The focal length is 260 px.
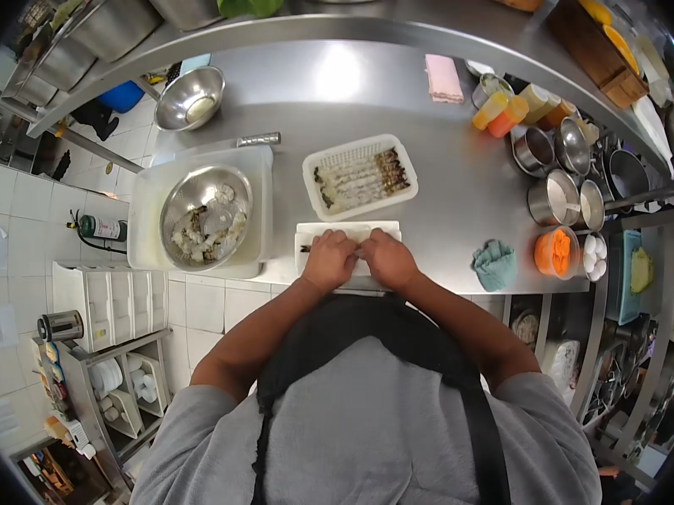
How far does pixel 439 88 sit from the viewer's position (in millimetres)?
588

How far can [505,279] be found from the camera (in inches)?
21.47

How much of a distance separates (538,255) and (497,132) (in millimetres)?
366

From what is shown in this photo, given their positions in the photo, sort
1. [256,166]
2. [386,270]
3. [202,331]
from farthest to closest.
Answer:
[202,331] → [256,166] → [386,270]

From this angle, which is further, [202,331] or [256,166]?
[202,331]

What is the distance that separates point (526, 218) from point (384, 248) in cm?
48.9

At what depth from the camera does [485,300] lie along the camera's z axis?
1.331 m

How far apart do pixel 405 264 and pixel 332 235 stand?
0.524 ft

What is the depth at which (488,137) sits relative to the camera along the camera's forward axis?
642 mm

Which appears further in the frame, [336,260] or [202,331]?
[202,331]

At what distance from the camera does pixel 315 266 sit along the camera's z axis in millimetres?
498

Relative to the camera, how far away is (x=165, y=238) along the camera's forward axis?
1.578 ft

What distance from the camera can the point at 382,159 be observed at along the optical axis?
56.6 centimetres

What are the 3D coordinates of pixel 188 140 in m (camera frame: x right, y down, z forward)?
(-0.435, -0.326, 0.617)

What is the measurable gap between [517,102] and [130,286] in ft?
5.726

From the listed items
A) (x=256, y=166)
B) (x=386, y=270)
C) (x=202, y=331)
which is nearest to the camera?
(x=386, y=270)

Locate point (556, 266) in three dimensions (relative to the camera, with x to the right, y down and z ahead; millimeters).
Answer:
(602, 41, 518)

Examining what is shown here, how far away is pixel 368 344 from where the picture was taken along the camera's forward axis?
0.274 metres

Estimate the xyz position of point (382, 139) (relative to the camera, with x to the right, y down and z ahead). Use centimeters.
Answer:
(10.3, -25.5, 54.2)

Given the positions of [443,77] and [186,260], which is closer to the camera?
[186,260]

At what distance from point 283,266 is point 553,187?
787mm

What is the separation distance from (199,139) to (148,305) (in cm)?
112.9

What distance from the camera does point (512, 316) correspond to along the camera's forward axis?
116.9cm
